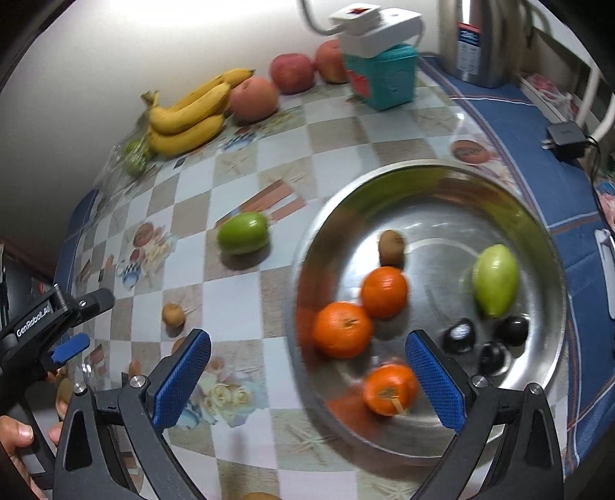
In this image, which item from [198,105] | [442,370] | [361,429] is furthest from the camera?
[198,105]

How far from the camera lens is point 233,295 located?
0.213 meters

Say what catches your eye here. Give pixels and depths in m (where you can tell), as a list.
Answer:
- pale green fruit [494,279]: 0.125 m
- small brown fruit [173,314]: 0.205 m
- brown kiwi-like fruit [391,247]: 0.166 m
- steel bowl [539,230]
- teal box [384,80]: 0.201 m
- charger [567,135]

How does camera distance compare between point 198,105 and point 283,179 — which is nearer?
point 283,179

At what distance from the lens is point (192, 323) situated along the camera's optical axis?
21.6 centimetres

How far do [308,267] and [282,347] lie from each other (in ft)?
0.229

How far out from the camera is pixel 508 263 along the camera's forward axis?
12.2 cm

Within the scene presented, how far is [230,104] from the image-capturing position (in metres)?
0.274

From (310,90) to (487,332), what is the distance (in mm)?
391

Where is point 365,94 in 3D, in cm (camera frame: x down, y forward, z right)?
(-21.8, 23.7, 7.6)

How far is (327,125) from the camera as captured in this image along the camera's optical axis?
25.5 centimetres

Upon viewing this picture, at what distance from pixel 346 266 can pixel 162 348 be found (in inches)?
8.52

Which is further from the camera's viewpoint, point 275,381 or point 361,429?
point 275,381

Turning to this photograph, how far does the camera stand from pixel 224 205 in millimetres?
254

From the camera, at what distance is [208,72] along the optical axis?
0.972ft

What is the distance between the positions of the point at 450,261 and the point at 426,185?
6.8 centimetres

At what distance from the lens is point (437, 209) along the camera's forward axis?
0.183 m

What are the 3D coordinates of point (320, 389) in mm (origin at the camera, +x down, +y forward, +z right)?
(82, 139, 9)
